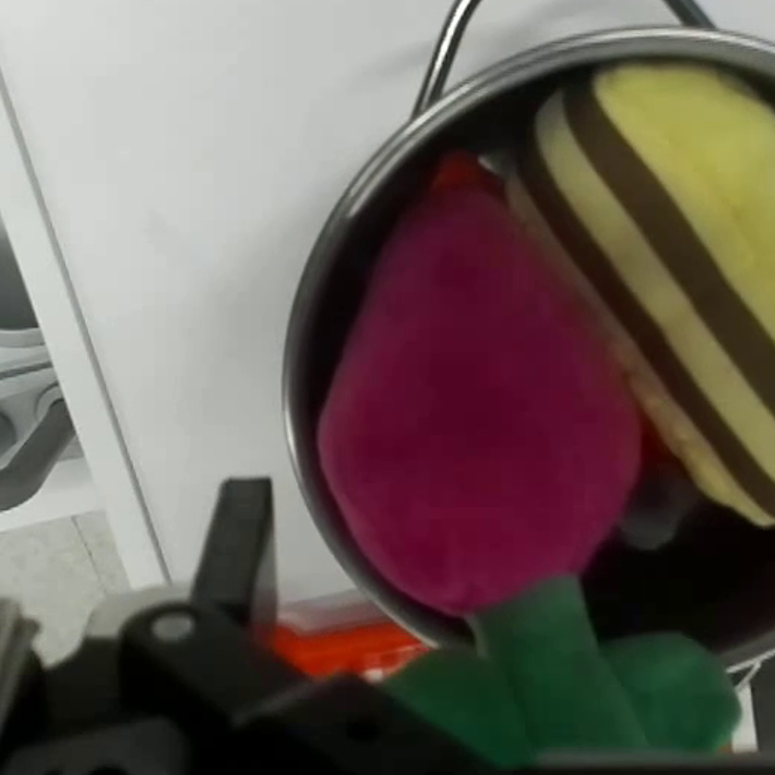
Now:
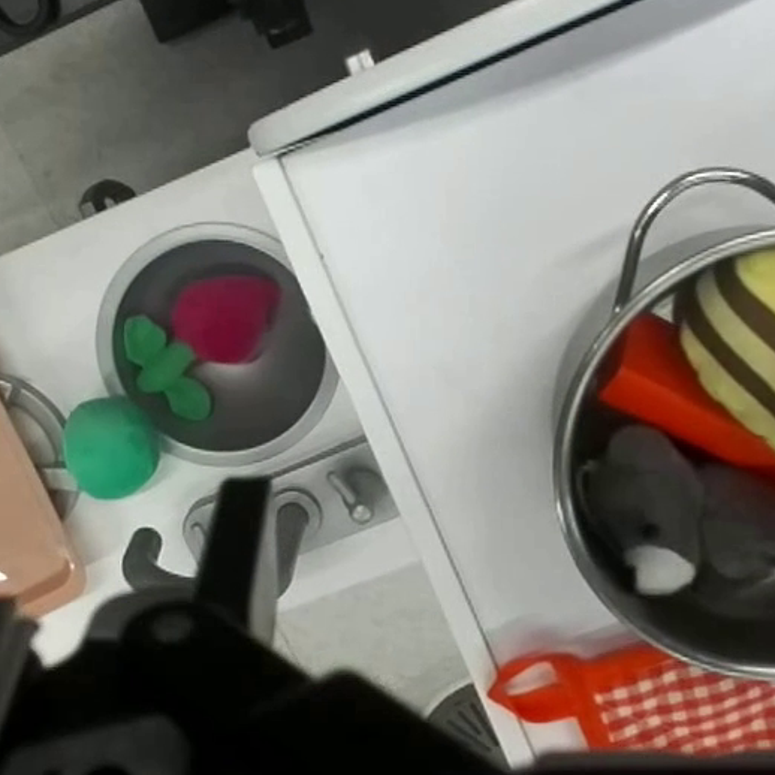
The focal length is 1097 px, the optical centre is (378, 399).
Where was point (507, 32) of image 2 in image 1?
out of view
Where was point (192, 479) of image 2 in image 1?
out of view
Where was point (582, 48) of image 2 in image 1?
out of view
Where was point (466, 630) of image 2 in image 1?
[149, 579]
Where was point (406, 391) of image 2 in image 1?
[93, 240]
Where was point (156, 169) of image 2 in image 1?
out of view
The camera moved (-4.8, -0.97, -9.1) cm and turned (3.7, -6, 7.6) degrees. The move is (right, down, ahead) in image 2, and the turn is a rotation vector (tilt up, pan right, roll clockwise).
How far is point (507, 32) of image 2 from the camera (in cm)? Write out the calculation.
Match in image 1: out of view, so can't triangulate
Depth by eye ~ 26.9 cm
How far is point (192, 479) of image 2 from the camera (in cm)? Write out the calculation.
Match in image 1: out of view, so can't triangulate
Depth by eye ~ 74.7 cm
